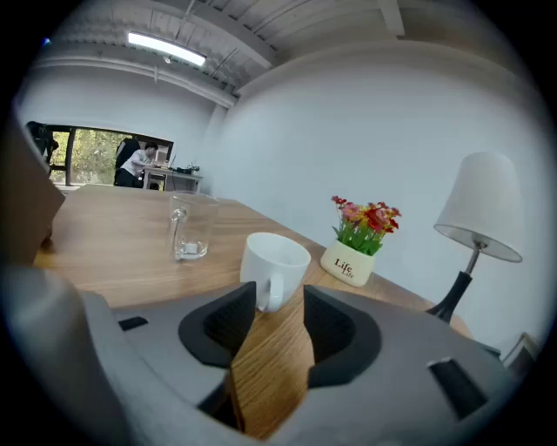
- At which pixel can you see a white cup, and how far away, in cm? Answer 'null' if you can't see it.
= (274,266), 12 centimeters
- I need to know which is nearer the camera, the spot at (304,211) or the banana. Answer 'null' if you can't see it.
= null
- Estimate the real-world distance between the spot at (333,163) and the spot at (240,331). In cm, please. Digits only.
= 106
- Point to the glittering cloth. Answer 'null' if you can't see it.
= null
